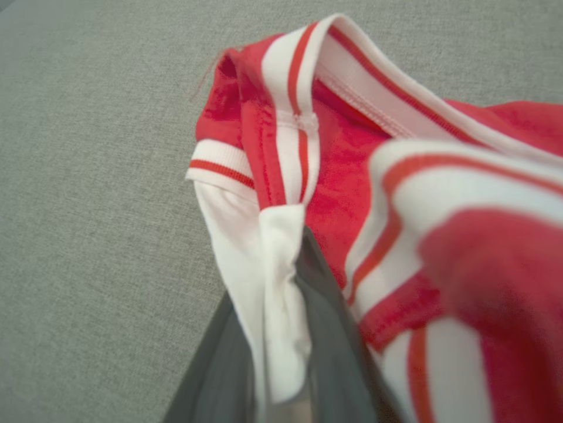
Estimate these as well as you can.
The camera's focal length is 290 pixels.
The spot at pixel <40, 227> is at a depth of 179mm.
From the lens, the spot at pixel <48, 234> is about 175mm away.
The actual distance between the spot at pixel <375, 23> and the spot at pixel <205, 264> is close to 181mm.
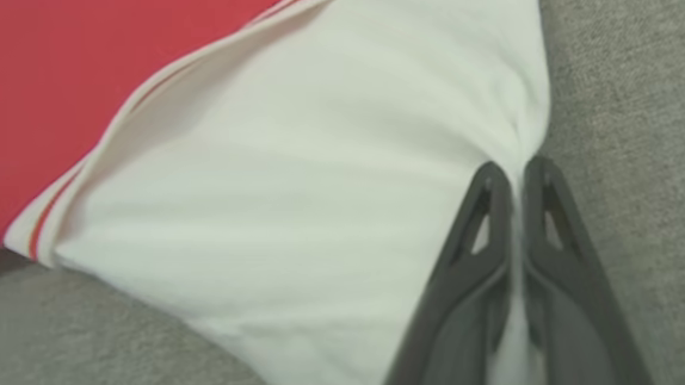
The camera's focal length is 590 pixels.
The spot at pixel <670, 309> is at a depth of 100mm.
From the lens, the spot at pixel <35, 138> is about 202mm away.
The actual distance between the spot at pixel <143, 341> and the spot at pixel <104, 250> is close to 25mm.
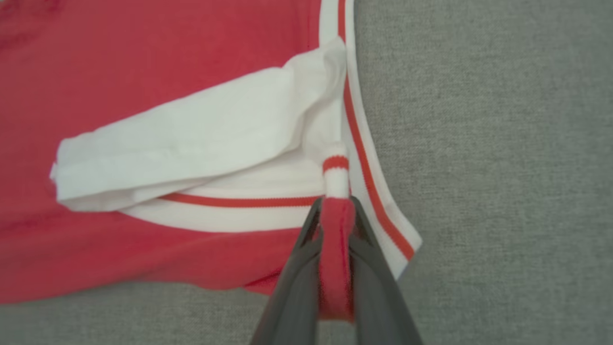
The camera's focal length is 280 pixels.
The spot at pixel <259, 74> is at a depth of 136mm.
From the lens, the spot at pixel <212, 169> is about 126mm away.
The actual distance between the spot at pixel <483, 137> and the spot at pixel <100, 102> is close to 194mm.
